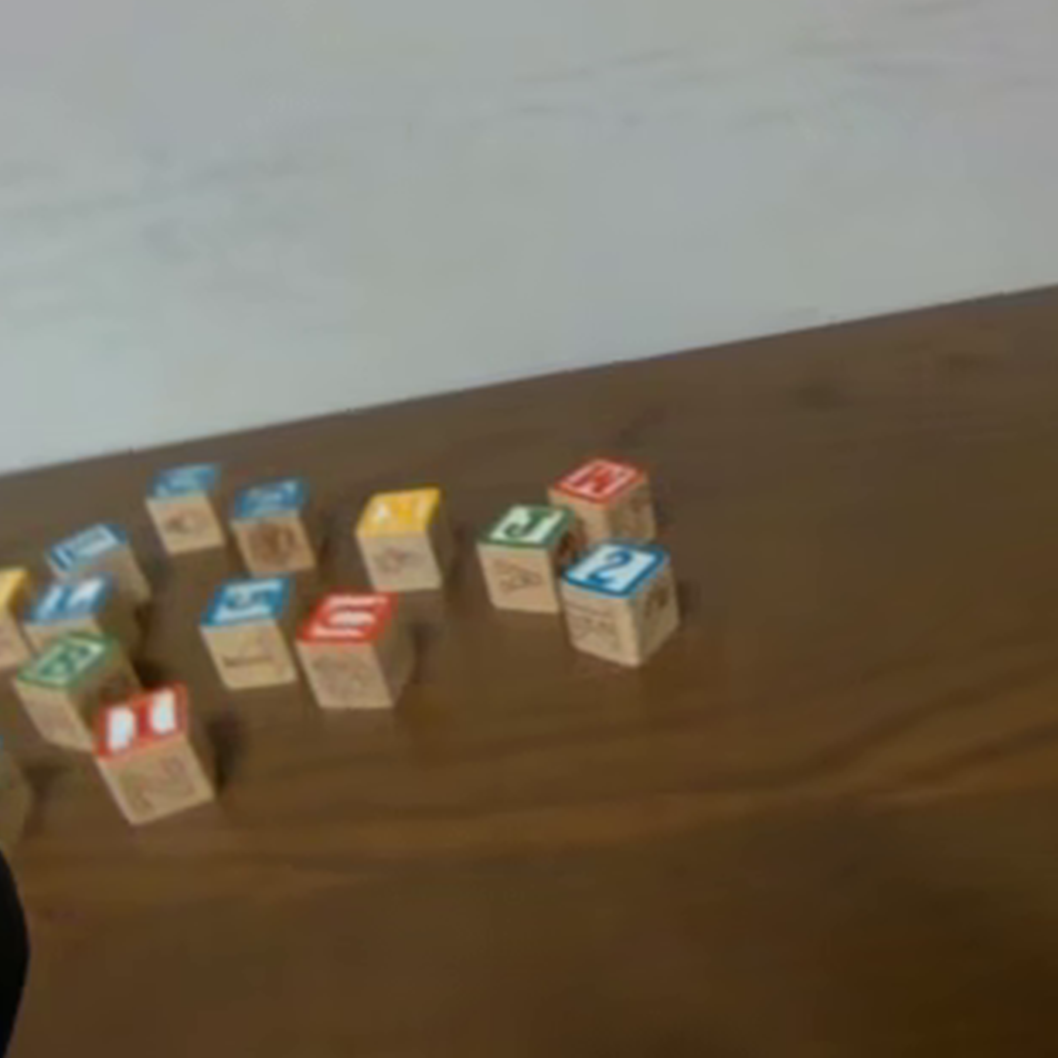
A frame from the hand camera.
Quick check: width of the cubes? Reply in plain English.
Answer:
I'd put it at 0.032m.
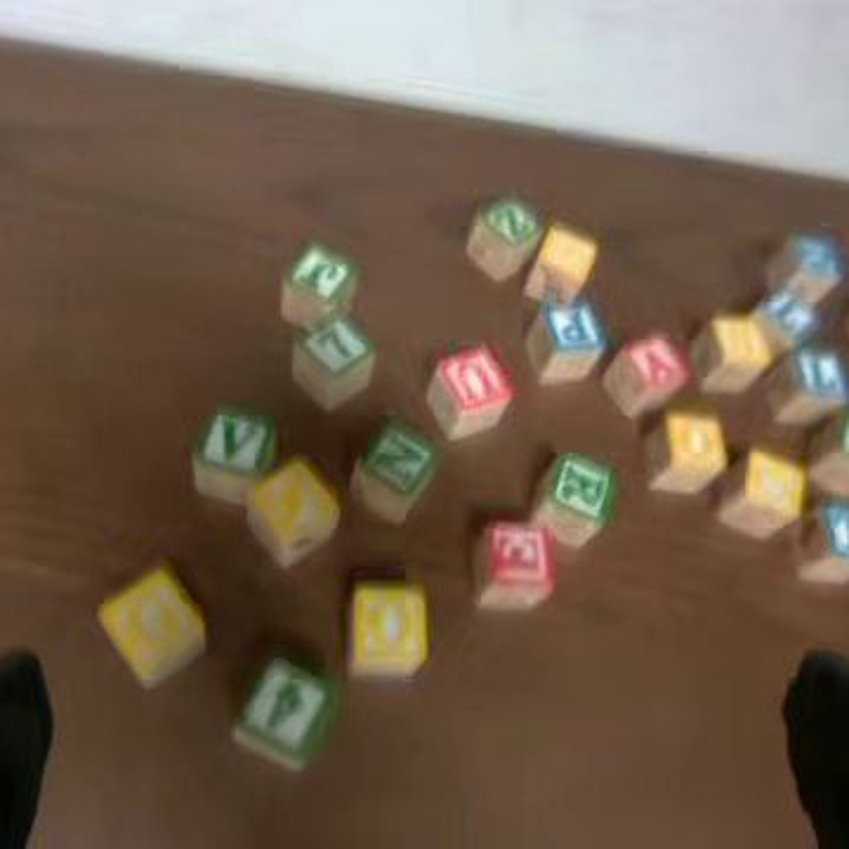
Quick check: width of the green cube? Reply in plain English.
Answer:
I'd put it at 0.032m.
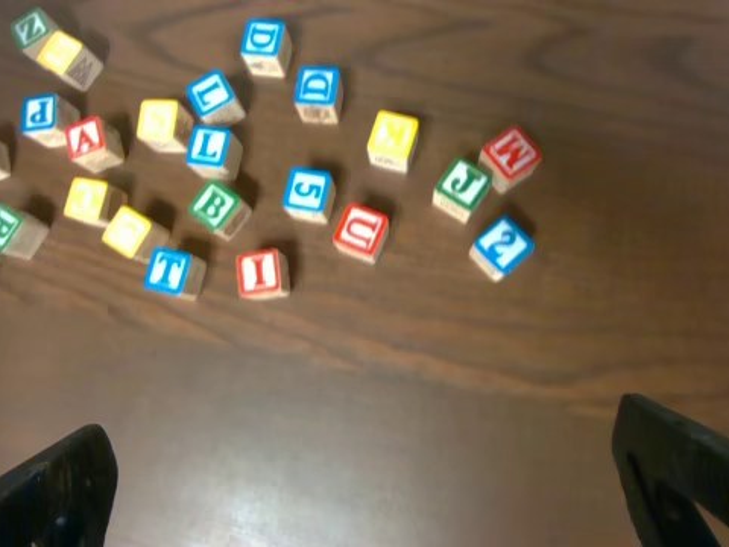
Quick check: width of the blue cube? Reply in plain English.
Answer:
I'd put it at 0.035m.
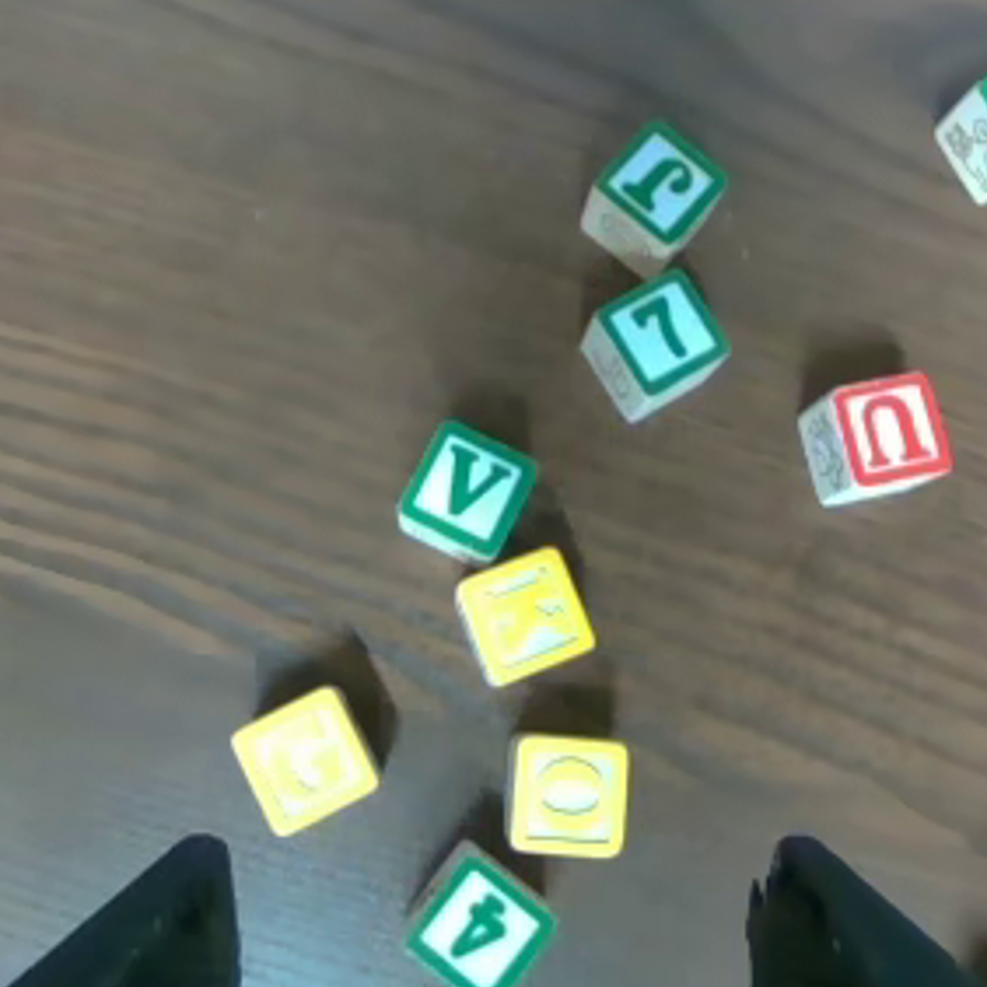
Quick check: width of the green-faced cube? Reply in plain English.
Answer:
I'd put it at 0.034m.
